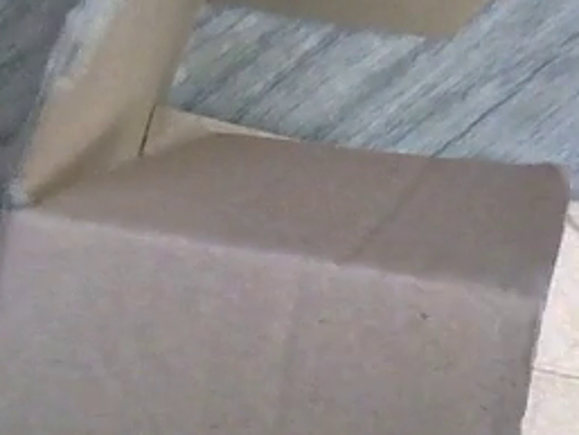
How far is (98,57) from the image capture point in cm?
10.7

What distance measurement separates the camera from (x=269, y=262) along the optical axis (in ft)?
0.30

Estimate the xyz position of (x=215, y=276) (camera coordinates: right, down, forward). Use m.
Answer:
(-0.008, 0.006, 0.091)

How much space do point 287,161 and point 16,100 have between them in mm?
102

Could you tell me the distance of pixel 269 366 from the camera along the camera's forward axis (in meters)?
0.09

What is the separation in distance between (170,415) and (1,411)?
0.73 inches

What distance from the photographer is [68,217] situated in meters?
0.10

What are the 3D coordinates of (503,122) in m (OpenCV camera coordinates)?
(0.054, -0.024, 0.223)

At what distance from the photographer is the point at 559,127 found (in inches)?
8.89

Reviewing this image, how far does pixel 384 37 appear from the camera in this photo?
0.723ft

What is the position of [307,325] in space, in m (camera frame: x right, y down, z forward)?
(0.002, 0.011, 0.089)

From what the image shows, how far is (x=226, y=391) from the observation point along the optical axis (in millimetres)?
90

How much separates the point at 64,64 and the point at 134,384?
3.8 centimetres

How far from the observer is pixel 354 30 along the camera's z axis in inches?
8.63

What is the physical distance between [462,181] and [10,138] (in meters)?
0.12

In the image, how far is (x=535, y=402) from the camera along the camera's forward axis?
0.22 m
